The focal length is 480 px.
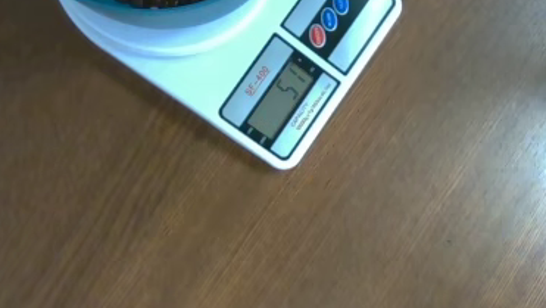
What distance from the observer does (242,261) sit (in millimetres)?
333

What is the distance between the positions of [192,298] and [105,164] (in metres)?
0.108

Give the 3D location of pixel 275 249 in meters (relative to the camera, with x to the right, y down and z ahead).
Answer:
(0.003, 0.067, 0.334)

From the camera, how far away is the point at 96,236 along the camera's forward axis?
336mm

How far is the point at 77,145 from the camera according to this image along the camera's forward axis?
34.4 centimetres

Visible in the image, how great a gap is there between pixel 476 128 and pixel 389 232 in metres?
0.103

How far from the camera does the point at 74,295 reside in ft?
1.084

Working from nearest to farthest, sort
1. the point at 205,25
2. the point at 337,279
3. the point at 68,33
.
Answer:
the point at 205,25, the point at 337,279, the point at 68,33

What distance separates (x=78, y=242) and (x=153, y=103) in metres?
0.106

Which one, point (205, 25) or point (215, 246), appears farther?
point (215, 246)

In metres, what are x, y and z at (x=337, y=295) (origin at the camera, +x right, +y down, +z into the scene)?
(0.046, 0.100, 0.330)

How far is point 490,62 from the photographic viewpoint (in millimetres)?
353

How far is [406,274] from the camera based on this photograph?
0.332 meters

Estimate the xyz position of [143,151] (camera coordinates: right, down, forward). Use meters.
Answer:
(-0.087, -0.001, 0.344)

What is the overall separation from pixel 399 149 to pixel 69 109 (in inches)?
9.06

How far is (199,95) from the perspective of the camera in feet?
1.066

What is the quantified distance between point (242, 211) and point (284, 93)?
0.086 metres

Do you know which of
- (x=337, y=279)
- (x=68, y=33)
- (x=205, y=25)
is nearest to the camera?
(x=205, y=25)

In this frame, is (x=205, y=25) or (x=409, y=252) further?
(x=409, y=252)

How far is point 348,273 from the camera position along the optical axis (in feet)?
1.089

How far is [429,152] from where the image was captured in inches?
13.54

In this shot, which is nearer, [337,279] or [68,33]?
[337,279]

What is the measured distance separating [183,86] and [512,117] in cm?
24.1
